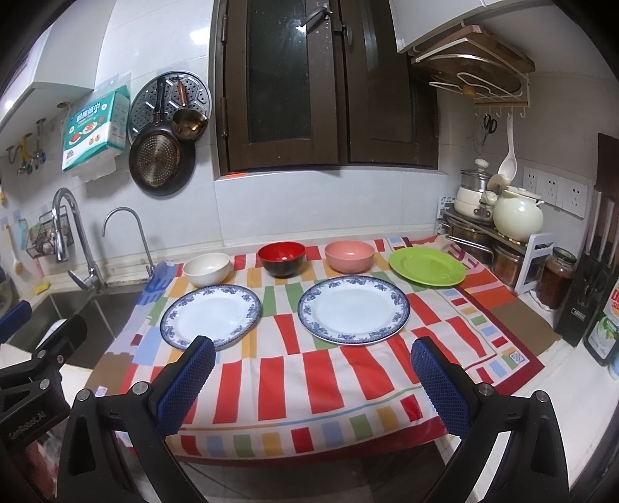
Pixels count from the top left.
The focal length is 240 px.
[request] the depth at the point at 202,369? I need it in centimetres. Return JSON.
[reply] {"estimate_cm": 9.2}
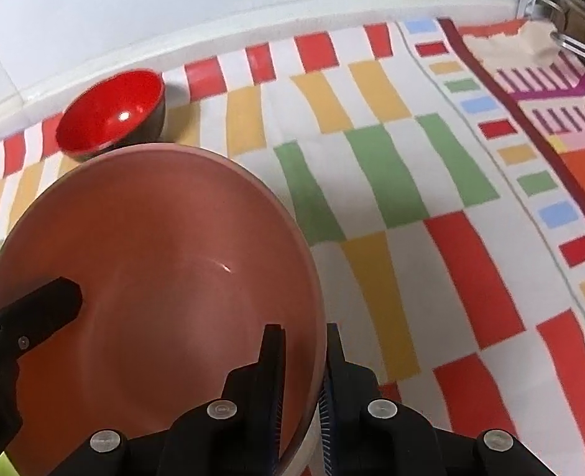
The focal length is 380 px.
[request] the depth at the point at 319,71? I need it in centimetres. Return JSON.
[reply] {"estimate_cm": 40.3}
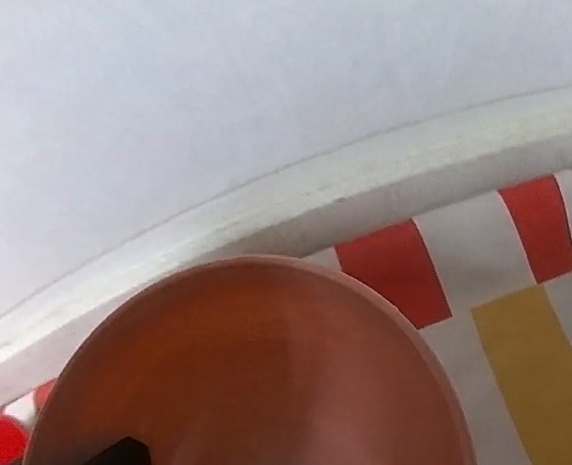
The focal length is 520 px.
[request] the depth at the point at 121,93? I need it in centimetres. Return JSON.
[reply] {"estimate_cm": 23.1}
